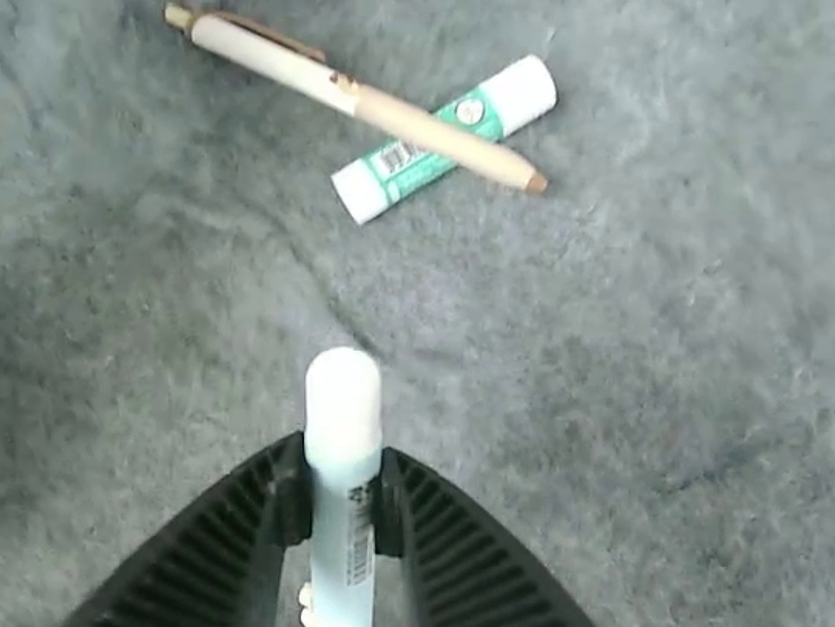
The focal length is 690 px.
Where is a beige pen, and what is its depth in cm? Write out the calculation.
Pixel: (226, 34)
Endpoints: (166, 6), (546, 183)
Size in the image = √((546 - 166)² + (183 - 6)²) = 419 px
Physical size ≈ 14.7 cm
Depth = focal length × physical size / size in the image = 690 × 14.7 / 419 = 24.2 cm
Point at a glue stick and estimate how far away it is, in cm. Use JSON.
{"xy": [517, 96], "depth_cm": 23.9}
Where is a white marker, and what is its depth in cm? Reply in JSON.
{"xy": [341, 377], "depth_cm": 11.8}
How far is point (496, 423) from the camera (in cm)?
26.0
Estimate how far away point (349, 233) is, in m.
0.26
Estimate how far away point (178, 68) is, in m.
0.25
